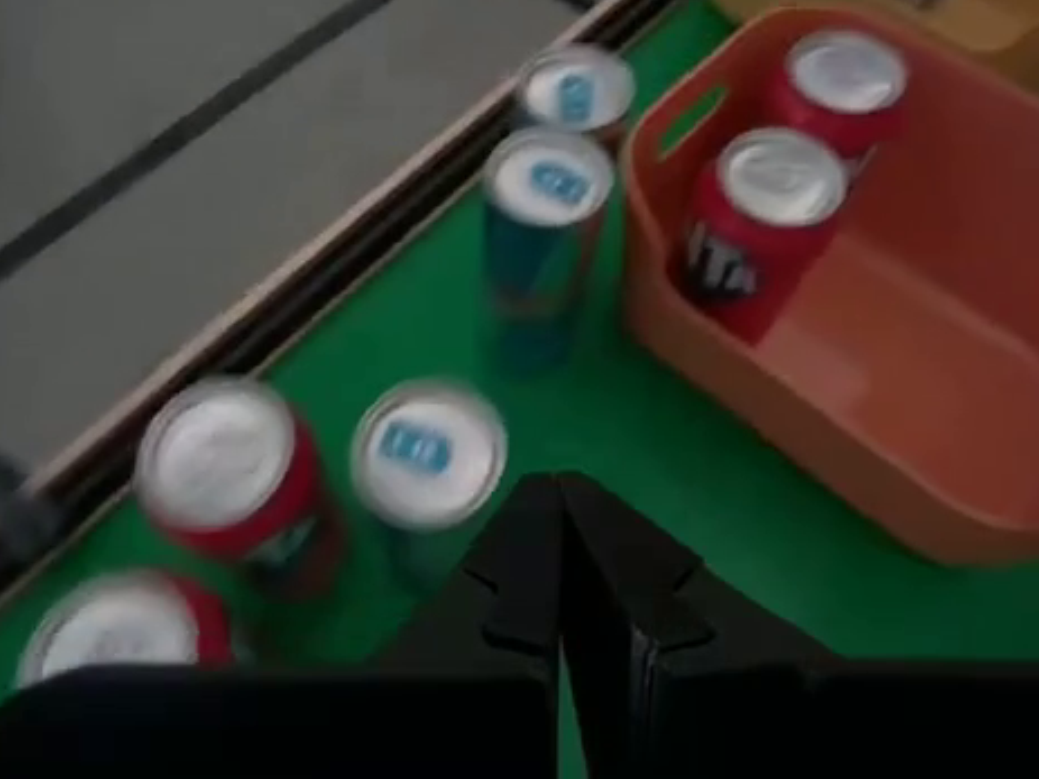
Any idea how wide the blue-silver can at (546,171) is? Just about 4.8 centimeters.
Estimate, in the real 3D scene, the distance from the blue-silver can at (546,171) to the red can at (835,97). That's roughly 15.0 centimeters.
